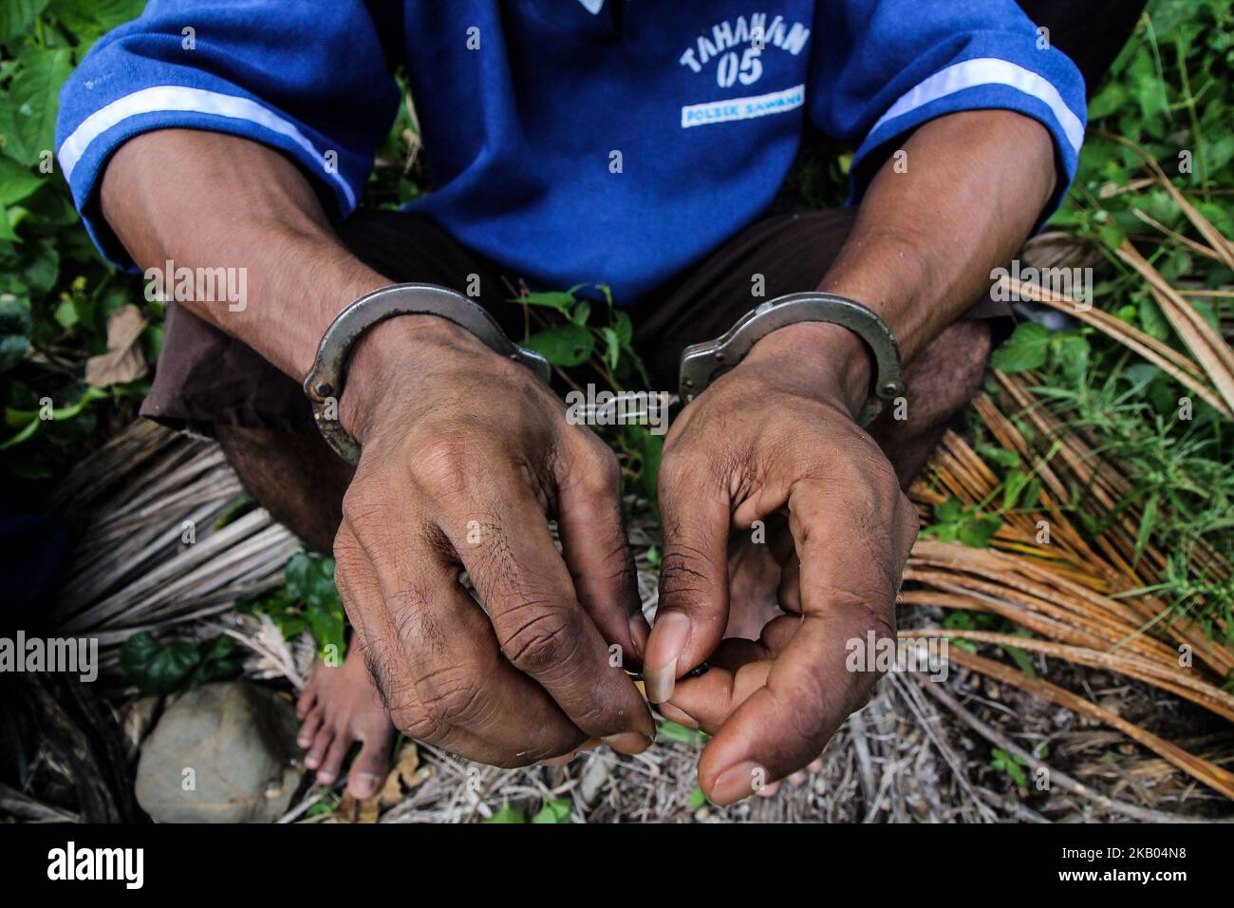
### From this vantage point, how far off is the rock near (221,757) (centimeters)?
65.4cm

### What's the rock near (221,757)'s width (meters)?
0.102m

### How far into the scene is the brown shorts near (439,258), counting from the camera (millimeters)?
604mm

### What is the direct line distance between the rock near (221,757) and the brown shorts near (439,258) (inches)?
12.6in

